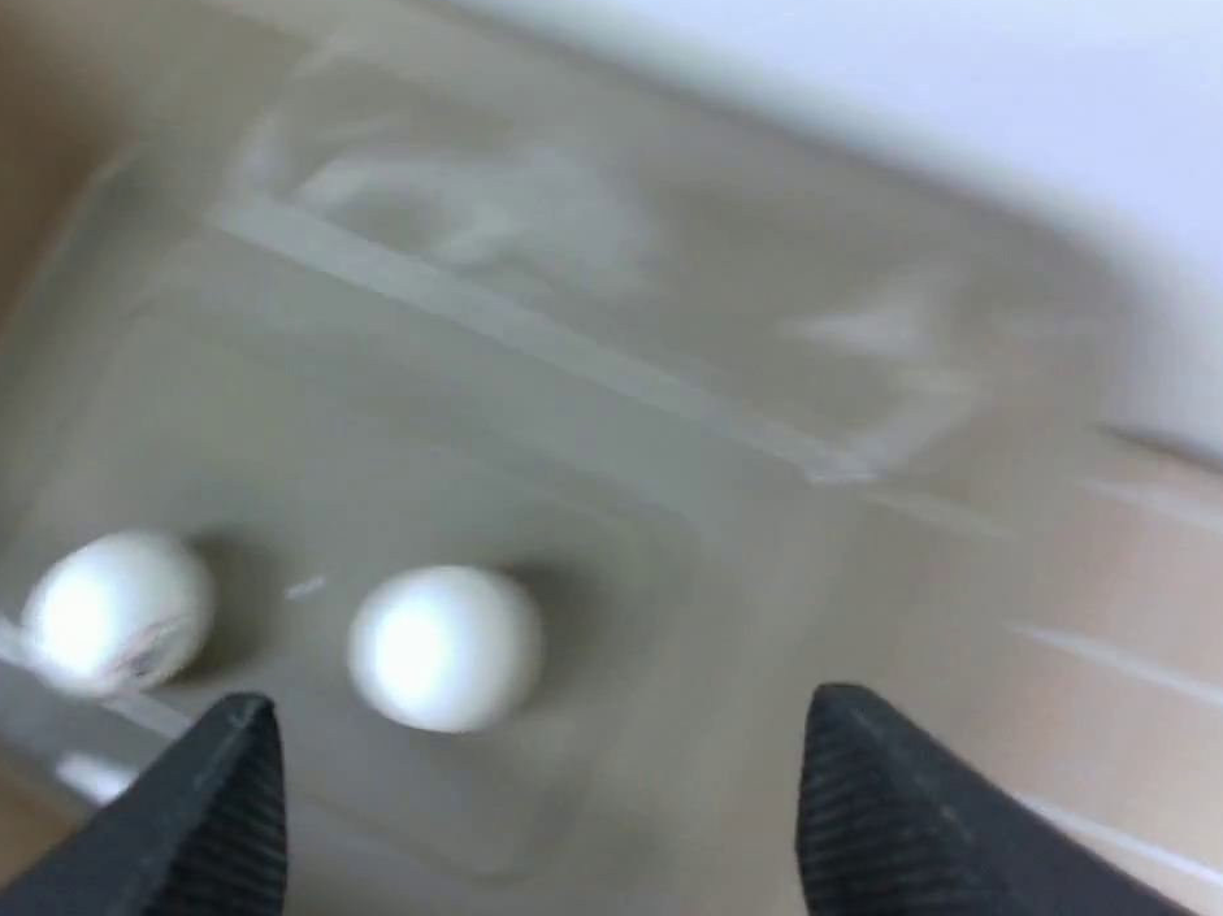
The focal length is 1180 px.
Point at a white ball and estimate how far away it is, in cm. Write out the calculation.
Position in the image: (446, 632)
Opposite edges: (445, 567), (445, 732)
Size in pixels = 732 - 567 = 165 px
Real size: about 3.8 cm
Depth = focal length * real size / size in pixels = 1180 * 3.8 / 165 = 27.2 cm
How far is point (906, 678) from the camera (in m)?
0.279
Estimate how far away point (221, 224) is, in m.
0.323
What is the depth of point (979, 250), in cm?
26.2
